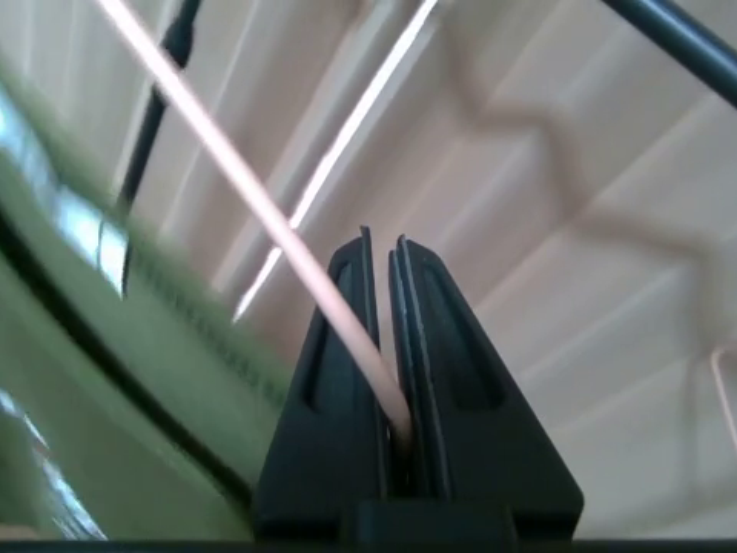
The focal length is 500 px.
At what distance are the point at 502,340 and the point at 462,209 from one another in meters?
0.180

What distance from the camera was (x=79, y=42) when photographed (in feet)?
2.725

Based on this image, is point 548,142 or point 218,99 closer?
point 548,142

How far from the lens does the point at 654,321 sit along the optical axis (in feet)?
1.837

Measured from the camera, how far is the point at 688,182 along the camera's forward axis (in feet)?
1.615

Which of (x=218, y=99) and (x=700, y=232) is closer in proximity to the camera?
(x=700, y=232)

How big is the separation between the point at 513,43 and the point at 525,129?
8.8 centimetres

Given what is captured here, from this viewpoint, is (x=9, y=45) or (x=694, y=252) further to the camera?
(x=9, y=45)

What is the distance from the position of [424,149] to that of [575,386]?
0.350m

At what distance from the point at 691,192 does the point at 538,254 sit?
0.528ft

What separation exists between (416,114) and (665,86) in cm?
25.4

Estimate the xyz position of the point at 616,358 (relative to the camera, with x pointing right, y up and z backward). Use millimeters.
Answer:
(293, -97, -596)

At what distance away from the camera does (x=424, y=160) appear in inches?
24.12

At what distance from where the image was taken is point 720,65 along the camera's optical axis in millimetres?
290

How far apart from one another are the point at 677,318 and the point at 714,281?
0.177ft

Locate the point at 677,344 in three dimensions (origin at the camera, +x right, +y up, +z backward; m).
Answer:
(0.341, -0.076, -0.557)

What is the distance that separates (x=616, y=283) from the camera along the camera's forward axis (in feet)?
1.853

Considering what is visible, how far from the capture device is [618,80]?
0.485 meters

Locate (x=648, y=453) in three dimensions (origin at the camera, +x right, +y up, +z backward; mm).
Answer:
(345, -219, -620)

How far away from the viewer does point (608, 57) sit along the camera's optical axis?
0.481m

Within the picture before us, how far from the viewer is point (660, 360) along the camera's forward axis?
571 mm
